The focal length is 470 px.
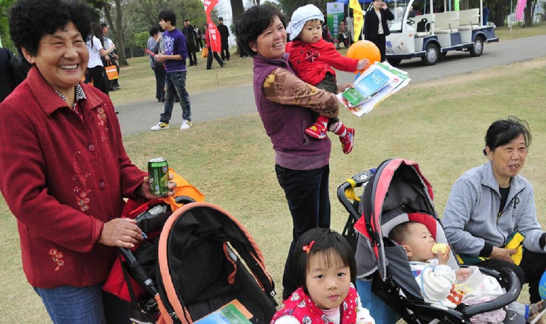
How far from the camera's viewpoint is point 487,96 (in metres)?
8.88

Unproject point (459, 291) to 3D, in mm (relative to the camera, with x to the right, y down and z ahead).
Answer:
(983, 681, 2459)

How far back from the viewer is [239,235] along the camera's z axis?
222 centimetres

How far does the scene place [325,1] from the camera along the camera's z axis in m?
33.8

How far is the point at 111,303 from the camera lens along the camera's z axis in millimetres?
2139

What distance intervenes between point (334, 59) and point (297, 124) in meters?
0.75

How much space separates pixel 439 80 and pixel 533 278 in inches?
347

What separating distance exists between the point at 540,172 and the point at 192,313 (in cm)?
454

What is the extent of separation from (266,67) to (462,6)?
25230 millimetres

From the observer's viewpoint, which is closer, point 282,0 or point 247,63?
point 247,63

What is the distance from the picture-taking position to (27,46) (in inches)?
67.6

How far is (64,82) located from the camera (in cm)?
177

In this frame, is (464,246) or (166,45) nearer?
(464,246)

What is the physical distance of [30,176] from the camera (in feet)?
5.40

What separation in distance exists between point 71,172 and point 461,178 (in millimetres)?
2333

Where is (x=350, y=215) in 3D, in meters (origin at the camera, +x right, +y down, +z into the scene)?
(0.47, 0.32, 2.80)

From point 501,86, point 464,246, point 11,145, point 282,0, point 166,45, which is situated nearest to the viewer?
point 11,145

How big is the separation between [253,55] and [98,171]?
1210 mm

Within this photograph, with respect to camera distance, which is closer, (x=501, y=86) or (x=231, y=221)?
(x=231, y=221)

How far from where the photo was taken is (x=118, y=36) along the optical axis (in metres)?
27.0

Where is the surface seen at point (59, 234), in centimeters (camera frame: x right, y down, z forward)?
(-78, 27, 171)

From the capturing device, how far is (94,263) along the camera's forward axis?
1.89 meters

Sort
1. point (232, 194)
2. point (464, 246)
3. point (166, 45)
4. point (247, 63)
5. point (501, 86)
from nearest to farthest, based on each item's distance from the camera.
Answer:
point (464, 246) < point (232, 194) < point (166, 45) < point (501, 86) < point (247, 63)
